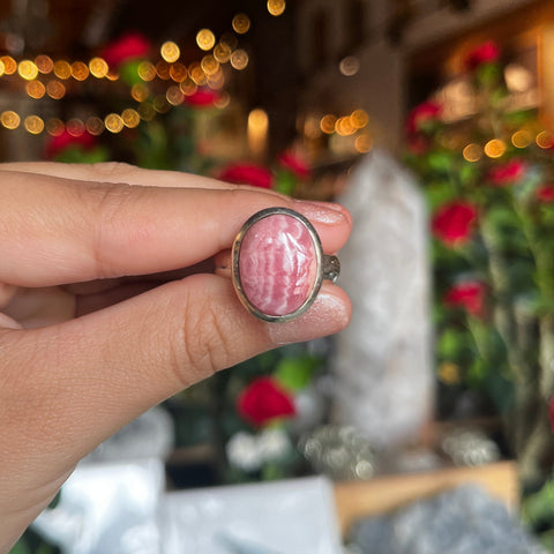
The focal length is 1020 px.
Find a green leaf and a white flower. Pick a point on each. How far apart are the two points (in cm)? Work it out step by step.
Green leaf: pixel (296, 372), depth: about 110.4 cm
White flower: pixel (244, 451), depth: about 105.6 cm
Gap across the image: about 9.5 cm
Depth gap = 110.4 - 105.6 = 4.8 cm
Distance = sqrt(gap across the image^2 + depth gap^2) = sqrt(9.5^2 + 4.8^2) = 10.6 cm
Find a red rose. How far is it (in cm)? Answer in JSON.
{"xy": [264, 402], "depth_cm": 99.8}
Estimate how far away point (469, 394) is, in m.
1.306
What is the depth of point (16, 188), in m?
0.602
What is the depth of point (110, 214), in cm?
60.4
